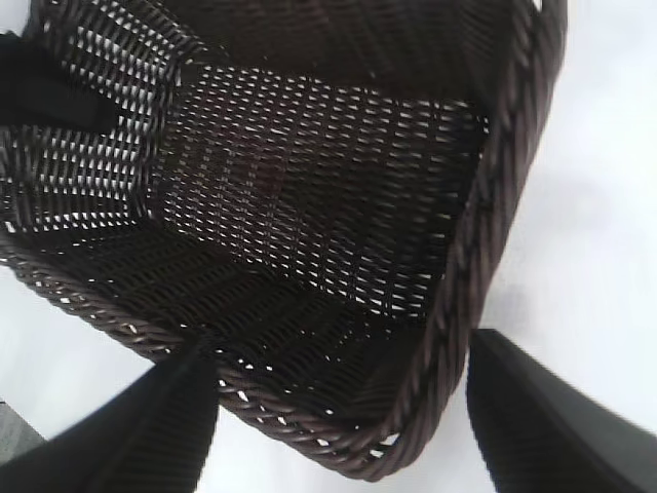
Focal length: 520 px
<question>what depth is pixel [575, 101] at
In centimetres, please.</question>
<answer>33.6 centimetres, roughly.</answer>
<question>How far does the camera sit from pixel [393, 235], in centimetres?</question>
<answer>Maybe 32.3 centimetres.</answer>
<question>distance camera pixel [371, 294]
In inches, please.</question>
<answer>The camera is 12.6 inches from pixel [371, 294].</answer>
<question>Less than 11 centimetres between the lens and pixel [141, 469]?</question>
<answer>Yes.</answer>
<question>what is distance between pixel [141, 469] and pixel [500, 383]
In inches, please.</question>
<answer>~2.6 inches</answer>
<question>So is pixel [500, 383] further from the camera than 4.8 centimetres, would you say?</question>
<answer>Yes.</answer>
